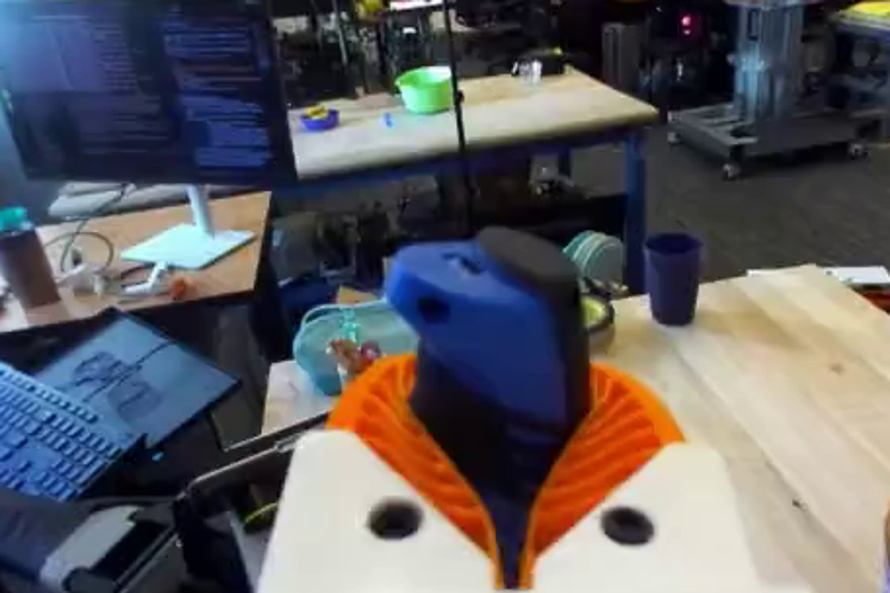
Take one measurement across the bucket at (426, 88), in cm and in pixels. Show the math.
True size ~ 18.3 cm
Edge pixels: (399, 89), (451, 89)
Apparent size = 451 - 399 = 52 px
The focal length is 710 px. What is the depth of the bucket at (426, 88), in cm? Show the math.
Depth = focal length * true size / apparent size = 710 * 18.3 / 52 = 249.9 cm
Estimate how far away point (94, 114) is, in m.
1.471
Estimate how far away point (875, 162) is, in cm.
369.7
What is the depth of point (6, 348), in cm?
137.8
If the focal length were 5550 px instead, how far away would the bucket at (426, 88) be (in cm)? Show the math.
Depth = focal length * true size / apparent size = 5550 * 18.3 / 52 = 1953.2 cm
